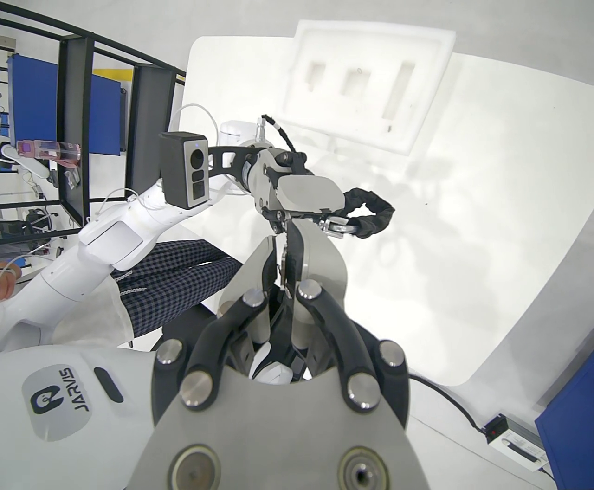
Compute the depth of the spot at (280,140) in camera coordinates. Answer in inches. 21.9 in.
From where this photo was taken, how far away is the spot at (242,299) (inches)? 3.4 in.
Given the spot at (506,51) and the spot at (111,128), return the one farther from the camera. The spot at (111,128).
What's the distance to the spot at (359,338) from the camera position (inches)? 2.7 in.
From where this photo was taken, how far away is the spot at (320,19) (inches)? 39.4 in.
